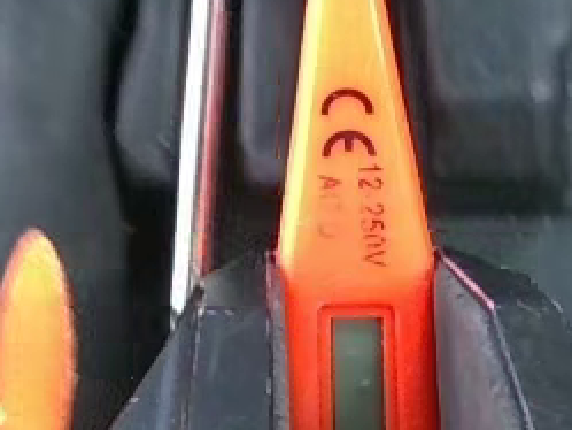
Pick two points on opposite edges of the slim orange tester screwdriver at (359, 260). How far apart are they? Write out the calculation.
Real size ~ 1.6 cm
Opposite edges: (279, 263), (433, 259)
Apparent size = sqrt((433 - 279)**2 + (263 - 259)**2) = 154 px
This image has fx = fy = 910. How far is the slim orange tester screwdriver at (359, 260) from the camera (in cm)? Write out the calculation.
Depth = focal length * real size / apparent size = 910 * 1.6 / 154 = 9.5 cm
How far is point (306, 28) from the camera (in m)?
0.102
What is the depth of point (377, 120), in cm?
9.8
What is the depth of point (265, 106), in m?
0.112
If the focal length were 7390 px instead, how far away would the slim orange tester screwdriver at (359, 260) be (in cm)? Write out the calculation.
Depth = focal length * real size / apparent size = 7390 * 1.6 / 154 = 76.8 cm
